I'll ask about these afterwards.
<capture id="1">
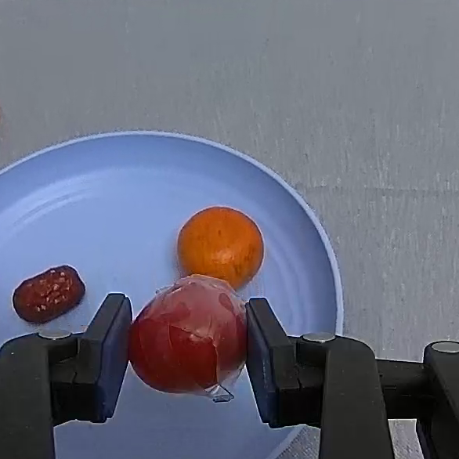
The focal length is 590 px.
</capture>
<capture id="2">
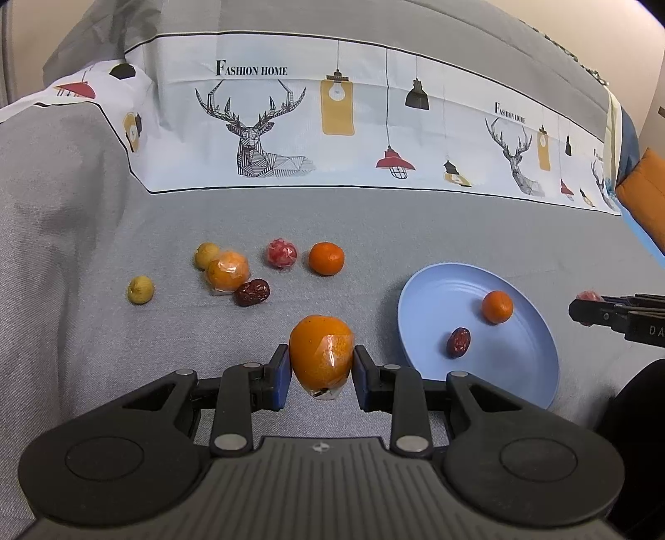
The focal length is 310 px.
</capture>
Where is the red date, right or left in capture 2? right
